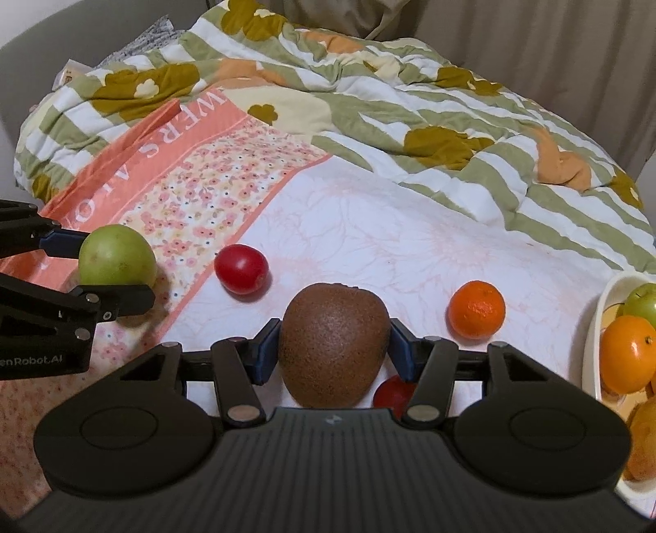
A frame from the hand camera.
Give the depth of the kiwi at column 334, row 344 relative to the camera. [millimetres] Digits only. 116
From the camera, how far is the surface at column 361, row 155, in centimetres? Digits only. 56.9
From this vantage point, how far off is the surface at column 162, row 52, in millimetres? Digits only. 730
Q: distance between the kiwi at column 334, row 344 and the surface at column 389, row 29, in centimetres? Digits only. 126.4
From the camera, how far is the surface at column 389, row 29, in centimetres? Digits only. 95.9
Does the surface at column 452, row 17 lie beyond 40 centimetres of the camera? Yes
